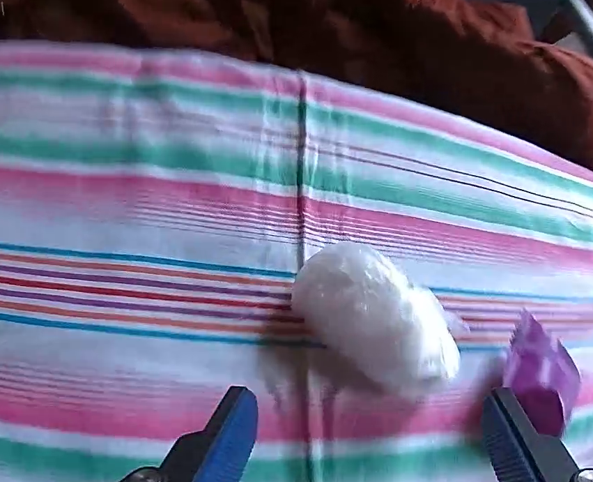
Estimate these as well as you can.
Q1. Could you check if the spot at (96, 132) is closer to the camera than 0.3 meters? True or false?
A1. true

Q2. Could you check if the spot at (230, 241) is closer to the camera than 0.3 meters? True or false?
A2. true

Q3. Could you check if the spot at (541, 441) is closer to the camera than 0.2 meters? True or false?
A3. true

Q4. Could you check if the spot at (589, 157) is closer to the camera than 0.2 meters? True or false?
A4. false

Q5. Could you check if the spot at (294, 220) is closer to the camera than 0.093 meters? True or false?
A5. false

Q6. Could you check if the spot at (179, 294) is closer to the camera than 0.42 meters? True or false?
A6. true

